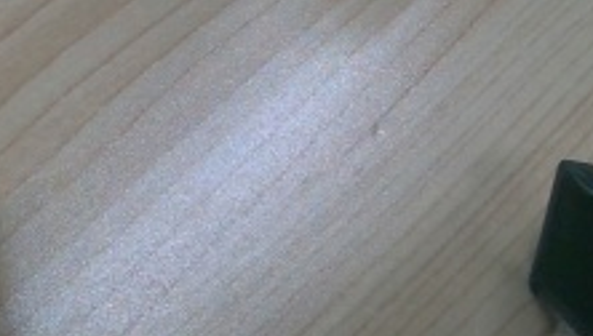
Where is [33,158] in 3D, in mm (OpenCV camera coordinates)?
(-48, -2, 100)

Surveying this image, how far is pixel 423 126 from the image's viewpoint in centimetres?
11.4

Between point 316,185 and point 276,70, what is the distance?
2.5cm

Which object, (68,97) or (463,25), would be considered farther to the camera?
(463,25)

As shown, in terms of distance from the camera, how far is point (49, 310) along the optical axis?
0.089m

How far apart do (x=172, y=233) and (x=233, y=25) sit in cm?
4.6

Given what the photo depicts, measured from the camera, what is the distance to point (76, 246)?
94 millimetres

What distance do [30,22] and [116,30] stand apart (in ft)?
0.057

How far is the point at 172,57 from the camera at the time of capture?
0.113 metres

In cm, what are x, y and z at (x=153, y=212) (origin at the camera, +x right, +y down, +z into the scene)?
(-2.5, 0.8, 9.9)

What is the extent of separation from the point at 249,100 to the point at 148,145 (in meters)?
0.021

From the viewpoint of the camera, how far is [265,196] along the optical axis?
103 mm

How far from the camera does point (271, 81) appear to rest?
114mm

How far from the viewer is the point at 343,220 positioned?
0.340 feet

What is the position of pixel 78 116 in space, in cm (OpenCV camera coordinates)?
(-4.1, -1.0, 10.4)

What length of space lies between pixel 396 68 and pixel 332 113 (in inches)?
0.68

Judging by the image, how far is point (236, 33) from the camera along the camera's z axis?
0.117 m

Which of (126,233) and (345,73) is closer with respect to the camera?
(126,233)

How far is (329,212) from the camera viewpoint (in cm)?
10.4

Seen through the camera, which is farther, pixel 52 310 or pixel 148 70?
pixel 148 70

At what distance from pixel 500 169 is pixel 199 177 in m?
0.055
